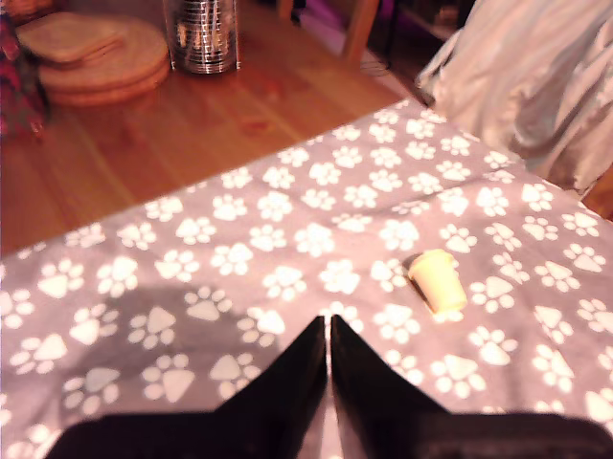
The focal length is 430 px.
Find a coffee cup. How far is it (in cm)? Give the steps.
Position in the image: (439, 278)
Endpoints: (423, 252), (445, 314)
Apparent size = √((445 − 423)² + (314 − 252)²) = 66 px
True size ≈ 4.9 cm
Depth = focal length × true size ÷ apparent size = 430 × 4.9 ÷ 66 = 31.9 cm
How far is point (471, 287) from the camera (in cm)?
35.1
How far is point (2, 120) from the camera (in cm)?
42.9
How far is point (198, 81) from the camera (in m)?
0.557
